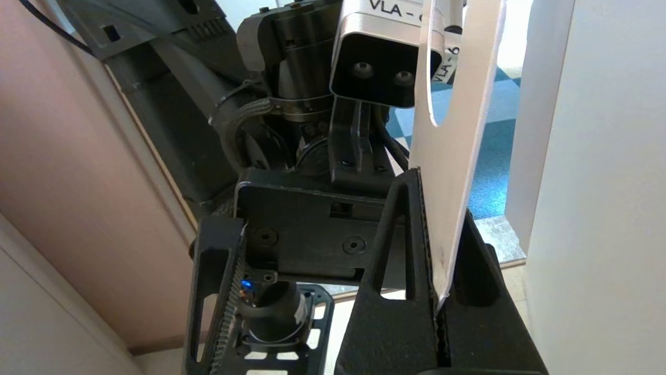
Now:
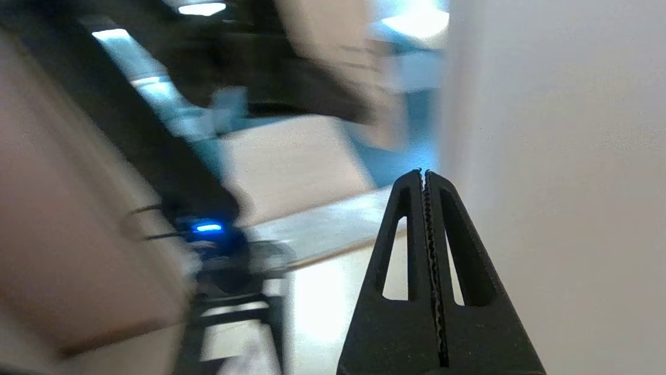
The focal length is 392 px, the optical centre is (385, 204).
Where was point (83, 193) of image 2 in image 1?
[156, 214]
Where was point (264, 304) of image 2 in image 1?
[301, 356]
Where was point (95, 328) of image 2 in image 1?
[159, 333]
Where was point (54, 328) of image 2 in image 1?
[125, 329]
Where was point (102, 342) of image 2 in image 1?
[164, 347]
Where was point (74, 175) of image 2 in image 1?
[150, 197]
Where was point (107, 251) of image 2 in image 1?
[174, 267]
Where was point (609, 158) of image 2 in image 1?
out of view
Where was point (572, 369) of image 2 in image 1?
out of view
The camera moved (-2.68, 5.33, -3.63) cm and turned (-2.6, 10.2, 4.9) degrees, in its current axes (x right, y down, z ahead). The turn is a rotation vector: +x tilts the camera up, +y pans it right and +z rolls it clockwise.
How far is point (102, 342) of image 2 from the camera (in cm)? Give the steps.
Match in image 1: (164, 347)
Lens distortion: small
Corrected for the turn = (164, 347) rotated by (2.6, -10.2, -4.9) degrees = (81, 367)
Shift in y = 367 - 342 = 25 px
Pixels from centre = 367 - 204 = 163 px
Depth = (focal length * move down - pixels from centre * move ahead) / shift = (392 * 5.33 - 163 * (-3.63)) / 25 = (2089.36 - (-591.69)) / 25 = 2681.05 / 25 = 107.2 cm
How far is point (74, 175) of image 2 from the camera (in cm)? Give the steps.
Match in image 1: (150, 197)
Lens distortion: small
Corrected for the turn = (150, 197) rotated by (2.6, -10.2, -4.9) degrees = (42, 203)
Shift in x = 42 - 74 = -32 px
Pixels from centre = 42 - 385 = -343 px
Depth = (focal length * move right - pixels from centre * move ahead) / shift = (392 * (-2.68) - (-343) * (-3.63)) / (-32) = (-1050.56 - 1245.09) / (-32) = -2295.65 / (-32) = 71.7 cm
